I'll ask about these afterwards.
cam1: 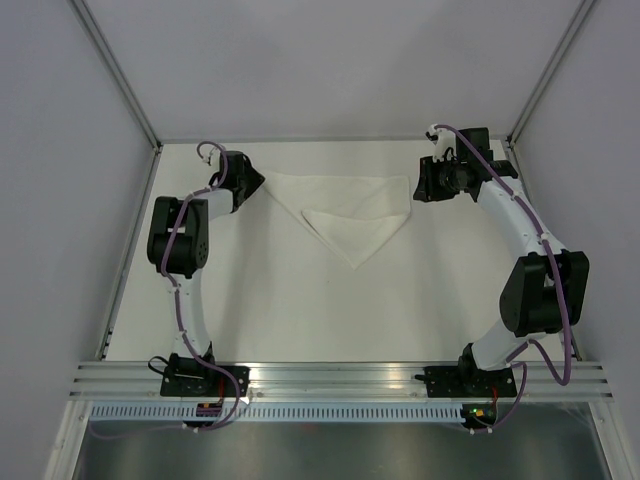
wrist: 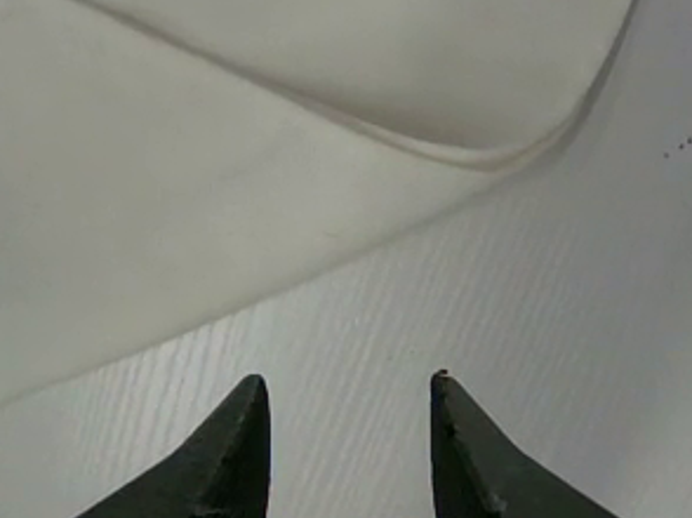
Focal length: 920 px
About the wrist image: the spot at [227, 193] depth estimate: 32.1 cm
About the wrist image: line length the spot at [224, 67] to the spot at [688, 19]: 15.1 cm
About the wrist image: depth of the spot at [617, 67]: 28.5 cm
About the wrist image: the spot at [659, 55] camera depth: 28.2 cm
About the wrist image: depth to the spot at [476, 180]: 30.0 cm
